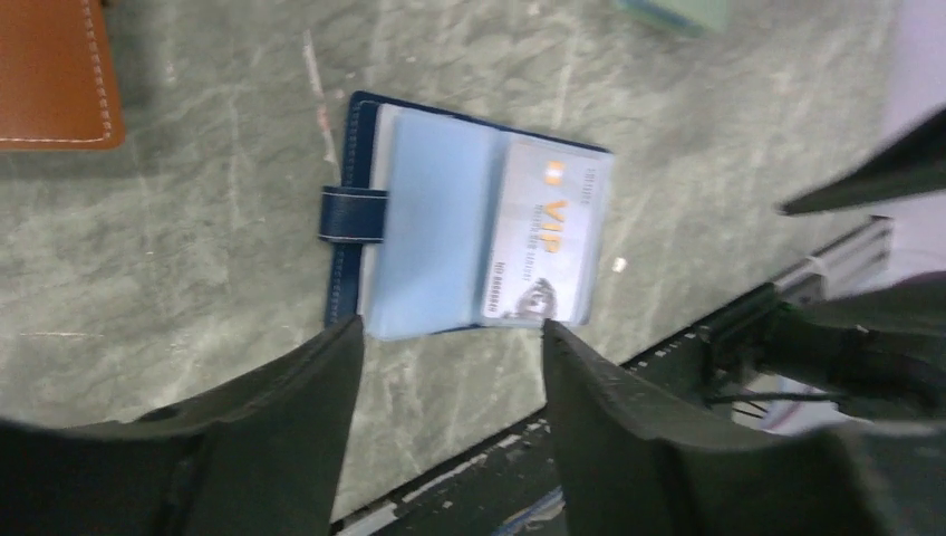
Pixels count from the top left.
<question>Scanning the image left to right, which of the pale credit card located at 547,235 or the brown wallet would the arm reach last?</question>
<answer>the pale credit card</answer>
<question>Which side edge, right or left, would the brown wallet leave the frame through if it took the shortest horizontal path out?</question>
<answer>left</answer>
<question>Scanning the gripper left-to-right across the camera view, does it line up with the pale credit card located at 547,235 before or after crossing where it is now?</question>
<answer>after</answer>
